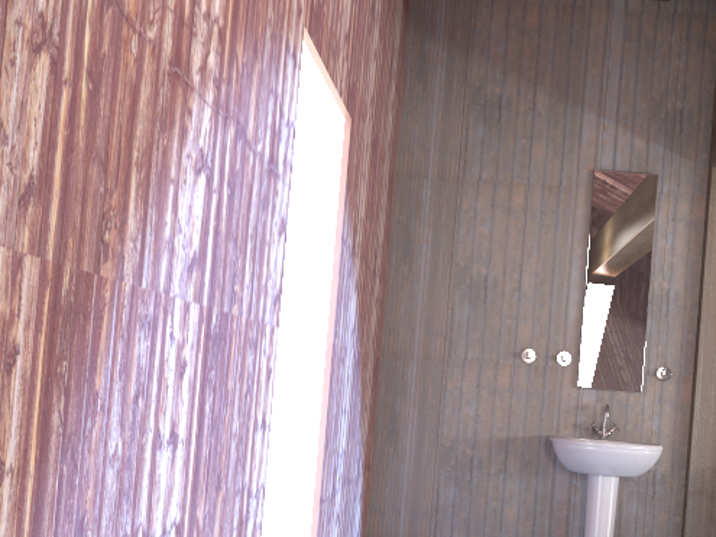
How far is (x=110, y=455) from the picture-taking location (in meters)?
2.07

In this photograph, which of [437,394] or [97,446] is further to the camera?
[437,394]

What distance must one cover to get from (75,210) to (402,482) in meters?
5.34

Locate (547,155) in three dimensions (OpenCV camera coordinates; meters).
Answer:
(1.05, -0.62, 7.08)

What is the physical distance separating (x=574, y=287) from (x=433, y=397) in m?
0.99

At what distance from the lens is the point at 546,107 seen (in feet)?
23.3

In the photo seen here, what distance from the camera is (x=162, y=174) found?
2274 mm

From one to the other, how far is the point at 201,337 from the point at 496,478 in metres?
4.53

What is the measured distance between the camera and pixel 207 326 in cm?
270

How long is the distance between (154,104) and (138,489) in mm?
663

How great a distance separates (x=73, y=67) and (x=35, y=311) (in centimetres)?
34

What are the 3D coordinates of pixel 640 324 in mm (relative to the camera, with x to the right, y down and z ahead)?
(1538, 307, 6919)

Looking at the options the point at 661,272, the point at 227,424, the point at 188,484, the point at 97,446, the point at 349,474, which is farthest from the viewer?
the point at 661,272

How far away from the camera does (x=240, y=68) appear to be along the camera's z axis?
2864 millimetres

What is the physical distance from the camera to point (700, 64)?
7.05m

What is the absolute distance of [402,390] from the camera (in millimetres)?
7026

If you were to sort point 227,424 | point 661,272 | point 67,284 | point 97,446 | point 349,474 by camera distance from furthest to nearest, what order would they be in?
point 661,272 > point 349,474 > point 227,424 > point 97,446 > point 67,284

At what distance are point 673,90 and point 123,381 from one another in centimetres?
550

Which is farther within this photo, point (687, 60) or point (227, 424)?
point (687, 60)

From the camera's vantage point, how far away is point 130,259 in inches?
83.2

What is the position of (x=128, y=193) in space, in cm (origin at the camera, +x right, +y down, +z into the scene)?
(-36, -12, 207)

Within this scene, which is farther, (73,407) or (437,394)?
(437,394)

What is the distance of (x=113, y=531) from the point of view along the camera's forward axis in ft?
6.92
